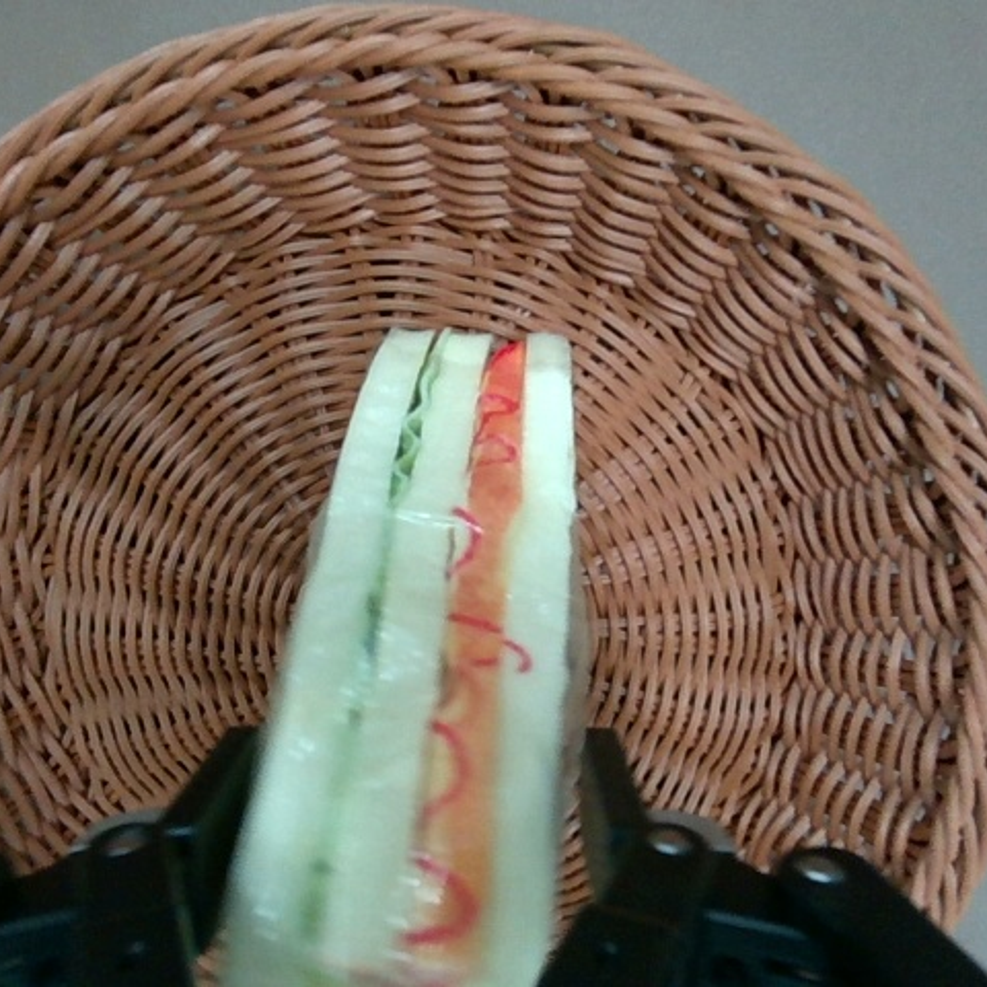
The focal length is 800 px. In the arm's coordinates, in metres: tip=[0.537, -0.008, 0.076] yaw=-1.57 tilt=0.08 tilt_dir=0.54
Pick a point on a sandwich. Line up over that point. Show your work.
Sandwich: at (443, 659)
Spot straight below the gripper: (427, 759)
Gap right in the picture ≈ 0.006 m
Gap up in the picture ≈ 0.027 m
Picture right, in the arm's axes = (cos(yaw), sin(yaw)) = (cos(-1.57), sin(-1.57)) = (0.001, -1.000)
Picture up, in the arm's axes = (-sin(yaw), cos(yaw)) = (1.000, 0.001)
Move = gap right · picture right + gap up · picture up = 0.006 · (0.001, -1.000) + 0.027 · (1.000, 0.001) = (0.027, -0.006) m
Goal = tip + move = (0.537, -0.008) + (0.027, -0.006) = (0.564, -0.014) m
Length of the move = √(0.027² + (-0.006)²) = 0.028 m
Lined up to begin with (within 0.02 m)? 0.028 ≥ 0.02, so no
